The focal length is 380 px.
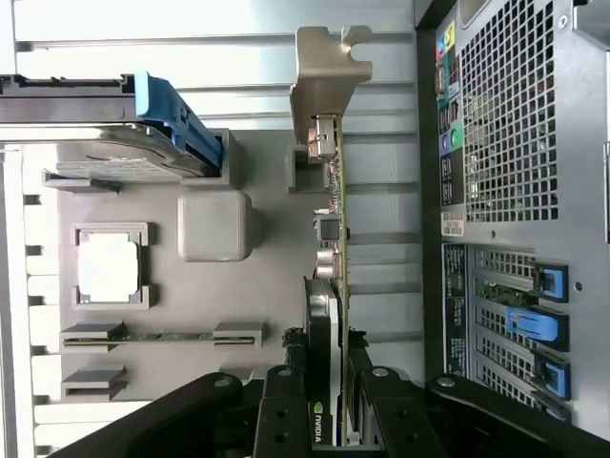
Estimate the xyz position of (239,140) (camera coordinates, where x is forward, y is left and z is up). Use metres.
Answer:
(0.292, 0.050, 0.072)

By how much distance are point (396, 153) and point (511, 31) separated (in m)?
0.122

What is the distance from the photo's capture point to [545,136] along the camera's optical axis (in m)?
0.163

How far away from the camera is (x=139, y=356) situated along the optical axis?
0.960 feet

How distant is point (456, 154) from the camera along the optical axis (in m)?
0.254

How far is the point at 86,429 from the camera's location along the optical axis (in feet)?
0.995

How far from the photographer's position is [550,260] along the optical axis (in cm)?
16.3

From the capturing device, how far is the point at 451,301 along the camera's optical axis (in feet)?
0.932

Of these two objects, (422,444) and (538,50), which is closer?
(422,444)

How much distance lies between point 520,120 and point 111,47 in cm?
29.9

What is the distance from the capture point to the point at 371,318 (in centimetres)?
30.2

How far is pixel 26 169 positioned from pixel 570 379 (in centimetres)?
37.8

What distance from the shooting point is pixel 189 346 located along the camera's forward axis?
29.3 centimetres

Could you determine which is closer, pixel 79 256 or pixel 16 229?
pixel 79 256

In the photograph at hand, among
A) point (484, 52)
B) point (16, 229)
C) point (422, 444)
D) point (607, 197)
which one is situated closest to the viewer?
point (422, 444)

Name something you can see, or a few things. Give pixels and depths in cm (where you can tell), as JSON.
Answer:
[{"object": "silver end bracket", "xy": [321, 78]}, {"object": "gpu", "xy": [323, 319], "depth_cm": 13.7}]

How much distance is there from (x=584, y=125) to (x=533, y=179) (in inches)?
1.43

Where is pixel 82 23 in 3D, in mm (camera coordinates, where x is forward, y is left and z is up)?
(296, 177, 168)
